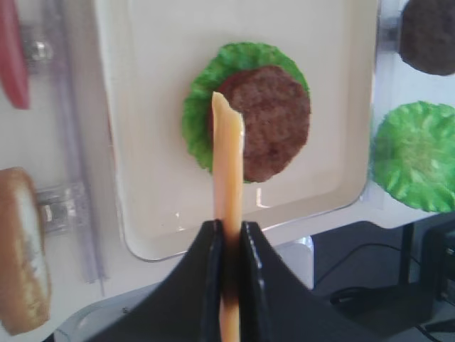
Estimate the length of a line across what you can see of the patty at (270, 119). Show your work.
Actual size ≈ 8.4 cm
Opposite edges: (255, 69), (285, 166)
Apparent size = √((285 - 255)² + (166 - 69)²) = 102 px
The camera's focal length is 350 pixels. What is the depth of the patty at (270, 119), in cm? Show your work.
Distance = focal length × actual size / apparent size = 350 × 8.4 / 102 = 28.8 cm
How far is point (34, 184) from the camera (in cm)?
25.7
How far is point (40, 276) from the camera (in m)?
0.191
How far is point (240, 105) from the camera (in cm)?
26.6
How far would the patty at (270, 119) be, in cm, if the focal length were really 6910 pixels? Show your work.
Distance = focal length × actual size / apparent size = 6910 × 8.4 / 102 = 569.1 cm
